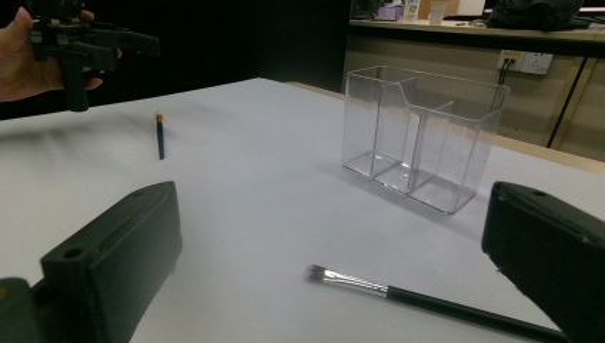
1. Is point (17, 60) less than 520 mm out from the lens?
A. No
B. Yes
B. Yes
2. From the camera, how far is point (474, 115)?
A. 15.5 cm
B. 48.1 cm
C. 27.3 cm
C. 27.3 cm
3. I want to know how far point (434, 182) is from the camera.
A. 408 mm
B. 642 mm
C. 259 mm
C. 259 mm
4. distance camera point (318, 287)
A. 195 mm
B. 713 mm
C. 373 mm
A. 195 mm
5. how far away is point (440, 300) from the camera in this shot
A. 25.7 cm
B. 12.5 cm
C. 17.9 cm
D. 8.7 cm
C. 17.9 cm
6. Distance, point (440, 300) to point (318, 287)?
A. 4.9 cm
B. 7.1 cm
B. 7.1 cm
